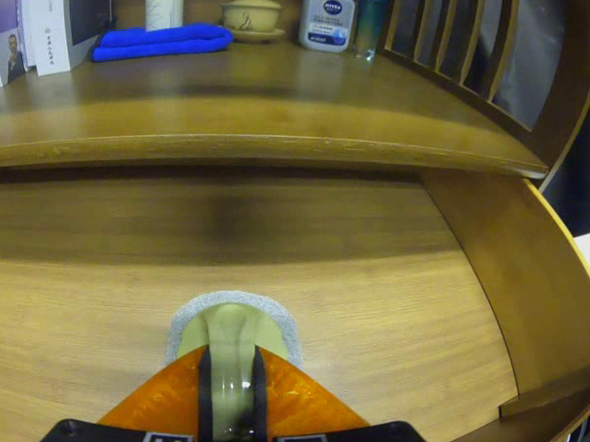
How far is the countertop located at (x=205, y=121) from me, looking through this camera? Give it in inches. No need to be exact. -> 6 in
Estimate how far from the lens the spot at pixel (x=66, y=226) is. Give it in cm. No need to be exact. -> 22 cm
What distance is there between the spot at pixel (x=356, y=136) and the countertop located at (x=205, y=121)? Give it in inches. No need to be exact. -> 3 in
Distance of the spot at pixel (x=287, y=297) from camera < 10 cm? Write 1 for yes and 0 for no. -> 0
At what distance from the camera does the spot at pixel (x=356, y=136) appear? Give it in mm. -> 167 mm
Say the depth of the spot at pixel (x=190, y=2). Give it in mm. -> 310 mm
